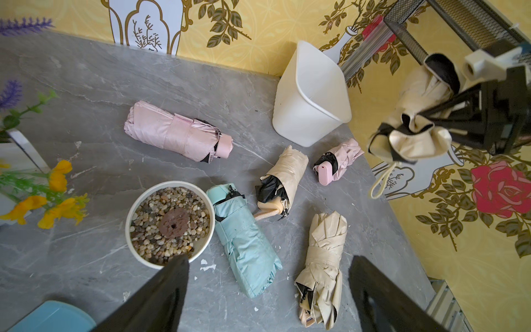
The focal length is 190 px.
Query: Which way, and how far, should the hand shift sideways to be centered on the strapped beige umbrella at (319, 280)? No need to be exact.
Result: My estimate is 4 inches to the right.
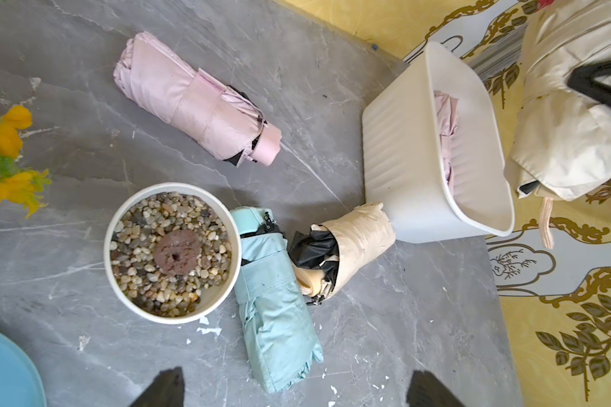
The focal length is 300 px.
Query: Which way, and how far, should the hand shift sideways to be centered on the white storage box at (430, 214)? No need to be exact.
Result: My estimate is 7 inches to the right.
